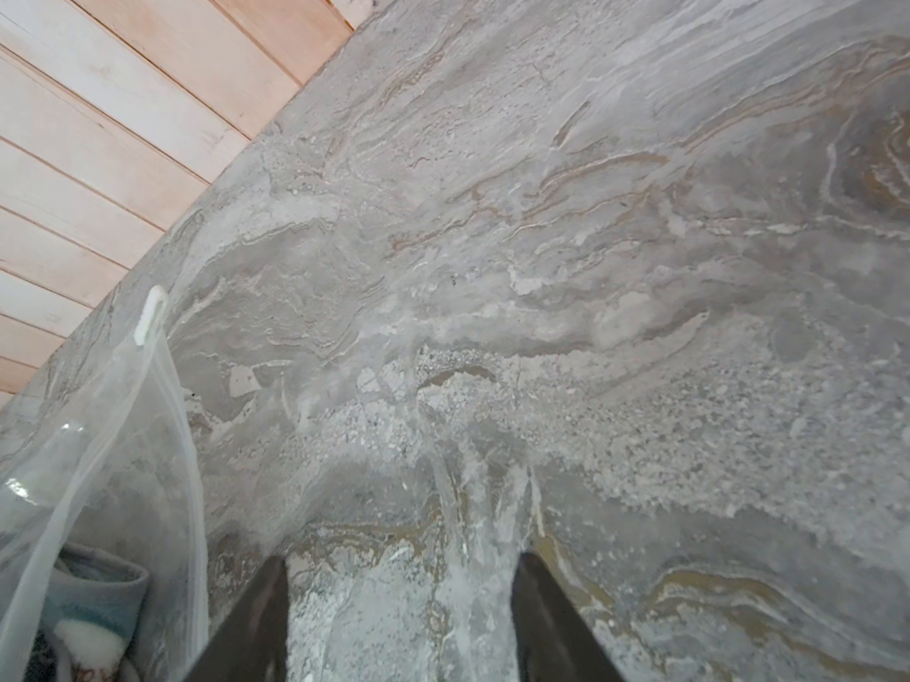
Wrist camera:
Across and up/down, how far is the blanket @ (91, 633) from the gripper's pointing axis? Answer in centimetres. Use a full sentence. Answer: The in-plane displacement from the gripper axis to the blanket @ (91, 633) amounts to 17 centimetres to the left and 18 centimetres down.
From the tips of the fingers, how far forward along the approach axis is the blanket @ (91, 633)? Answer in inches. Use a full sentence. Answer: The axial distance from the jaws to the blanket @ (91, 633) is 4 inches.
